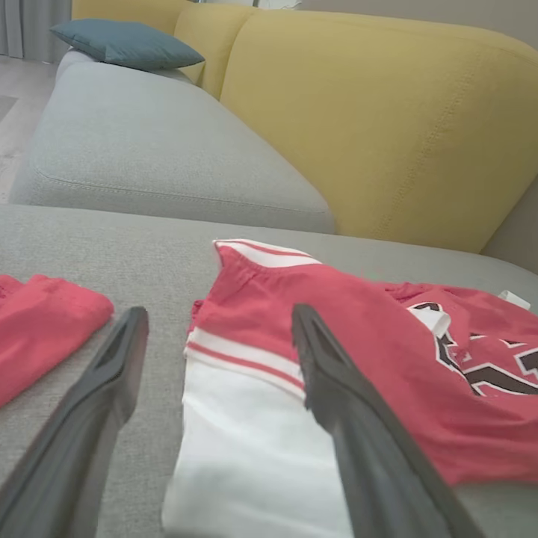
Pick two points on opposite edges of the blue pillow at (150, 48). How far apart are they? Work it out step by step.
Real size ≈ 66.1 cm
Edges: (52, 28), (204, 59)
Apparent size = sqrt((204 - 52)^2 + (59 - 28)^2) = 155 px
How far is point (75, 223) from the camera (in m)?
0.355
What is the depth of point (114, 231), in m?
0.354
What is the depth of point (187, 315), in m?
0.265
